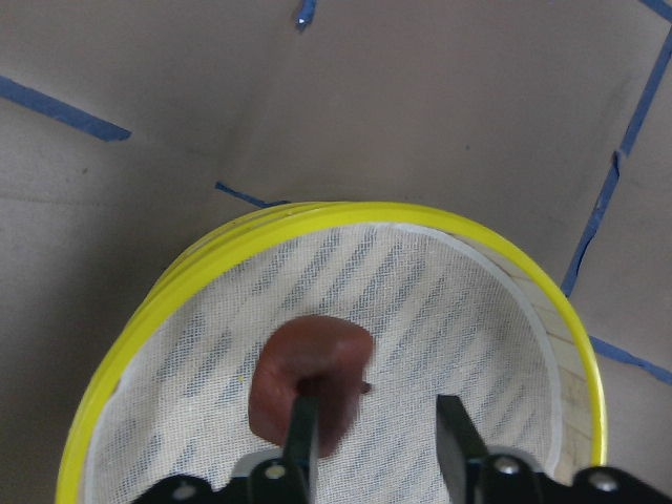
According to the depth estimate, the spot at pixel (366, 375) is 0.22 meters from the camera.
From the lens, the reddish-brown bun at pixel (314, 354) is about 0.17 meters away.
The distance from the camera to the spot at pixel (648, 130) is 0.35 meters.
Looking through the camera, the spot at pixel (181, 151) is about 0.27 meters away.
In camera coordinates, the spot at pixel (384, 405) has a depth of 0.23 meters.
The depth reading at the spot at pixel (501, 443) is 0.24 meters.
